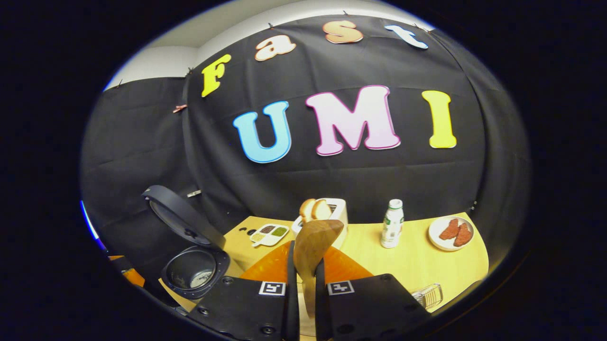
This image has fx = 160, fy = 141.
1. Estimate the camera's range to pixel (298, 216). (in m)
0.845
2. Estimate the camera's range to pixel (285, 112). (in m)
0.687
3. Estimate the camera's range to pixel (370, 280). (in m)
0.062
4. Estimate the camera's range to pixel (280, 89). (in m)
0.653
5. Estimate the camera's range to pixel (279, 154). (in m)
0.759
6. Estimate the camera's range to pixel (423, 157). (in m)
0.550
